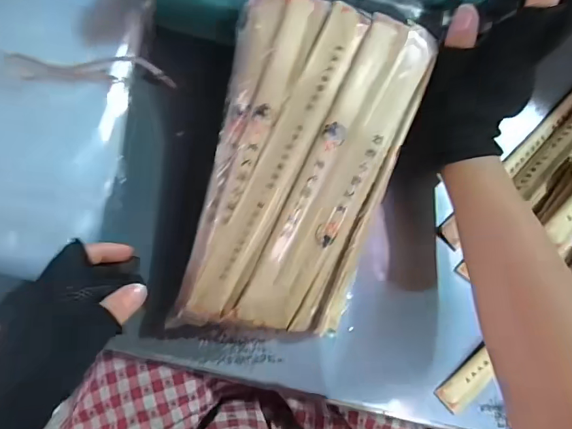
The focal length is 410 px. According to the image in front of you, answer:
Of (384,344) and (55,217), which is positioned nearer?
(55,217)

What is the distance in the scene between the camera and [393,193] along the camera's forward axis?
42.6cm

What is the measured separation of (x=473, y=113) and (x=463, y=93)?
0.064 feet

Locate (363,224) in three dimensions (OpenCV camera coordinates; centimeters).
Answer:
(6.5, 0.9, 35.8)

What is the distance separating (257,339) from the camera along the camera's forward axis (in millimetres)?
383

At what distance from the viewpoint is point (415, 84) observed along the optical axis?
0.34m

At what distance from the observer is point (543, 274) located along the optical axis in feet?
1.03

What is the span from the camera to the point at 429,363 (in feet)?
1.35

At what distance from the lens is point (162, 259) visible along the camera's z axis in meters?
0.39

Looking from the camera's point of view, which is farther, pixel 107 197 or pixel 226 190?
pixel 107 197

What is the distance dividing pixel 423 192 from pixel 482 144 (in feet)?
0.22

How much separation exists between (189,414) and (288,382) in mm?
103

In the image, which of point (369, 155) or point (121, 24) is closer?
point (369, 155)

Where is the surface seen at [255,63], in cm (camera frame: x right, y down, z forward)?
(-2.4, -11.5, 32.1)

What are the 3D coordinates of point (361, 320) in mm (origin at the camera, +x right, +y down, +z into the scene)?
(74, 105, 414)

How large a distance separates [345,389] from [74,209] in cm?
30.2

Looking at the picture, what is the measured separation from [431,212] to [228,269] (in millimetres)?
219

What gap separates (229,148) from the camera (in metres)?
0.33

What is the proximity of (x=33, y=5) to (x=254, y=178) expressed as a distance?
26.2cm

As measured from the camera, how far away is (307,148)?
0.32m

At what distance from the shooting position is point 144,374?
0.38 m

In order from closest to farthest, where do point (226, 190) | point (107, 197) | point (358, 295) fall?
point (226, 190) → point (107, 197) → point (358, 295)

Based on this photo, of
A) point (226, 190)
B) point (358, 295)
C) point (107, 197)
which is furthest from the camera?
point (358, 295)
